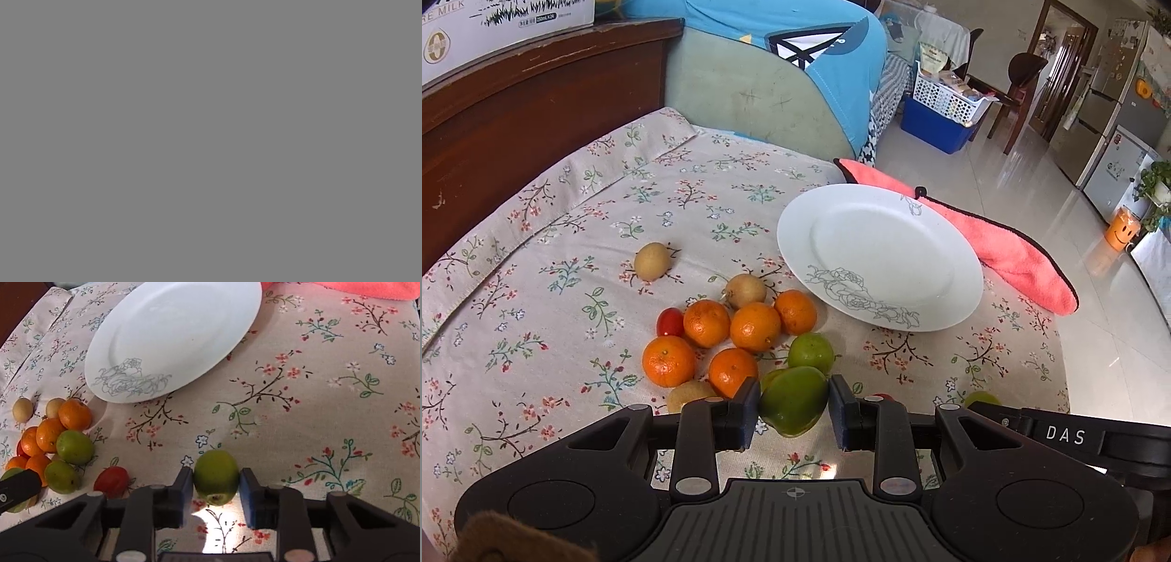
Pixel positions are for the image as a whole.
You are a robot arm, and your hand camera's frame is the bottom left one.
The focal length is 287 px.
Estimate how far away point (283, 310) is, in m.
0.253
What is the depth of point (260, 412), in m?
0.200
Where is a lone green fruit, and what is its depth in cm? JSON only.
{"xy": [216, 475], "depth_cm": 13.6}
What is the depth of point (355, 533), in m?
0.062
